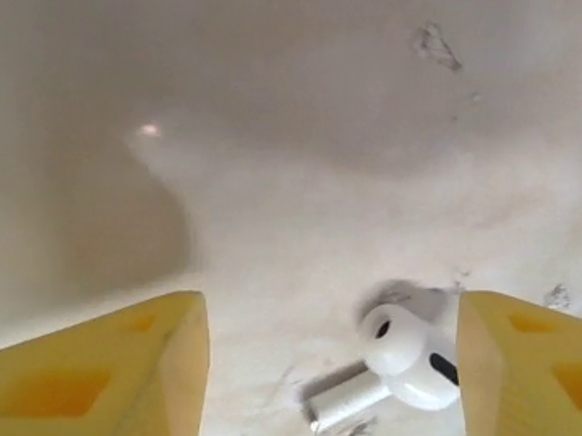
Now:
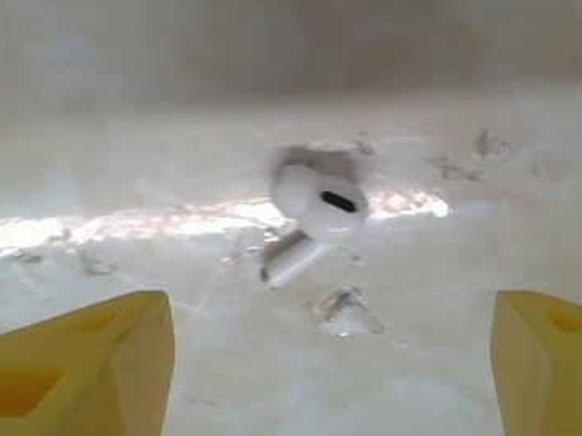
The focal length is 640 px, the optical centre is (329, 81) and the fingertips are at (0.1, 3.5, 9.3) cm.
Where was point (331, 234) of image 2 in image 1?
[402, 381]
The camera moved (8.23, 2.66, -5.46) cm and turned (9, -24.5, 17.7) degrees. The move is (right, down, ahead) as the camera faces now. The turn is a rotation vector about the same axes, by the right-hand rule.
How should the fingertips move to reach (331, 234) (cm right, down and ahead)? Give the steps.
Same point in image 1: (402, 381)
Lens distortion: small
Corrected for the turn = (402, 381) rotated by (-9, 24.5, -17.7) degrees = (881, 495)
Shift in x = 881 - 331 = 550 px
Pixels from centre = 881 - 329 = 552 px
Depth = (focal length · move right - pixels from centre · move ahead) / shift = (640 · 8.23 - 552 · (-5.46)) / 550 = (5267.2 - (-3013.92)) / 550 = 8281.12 / 550 = 15.1 cm
Right of the camera = (x - centre x) · depth / focal length = (331 - 329) · 15.1 / 640 = 0.0 cm
Down from the camera = (y - centre y) · depth / focal length = (234 - 81) · 15.1 / 640 = 3.6 cm
Offset = (right, down, depth) - fingertips = (0.0, 3.6, 15.1) - (0.1, 3.5, 9.3) = (-0.1, 0.1, 5.8) cm
Is that point where the fingertips would close? no
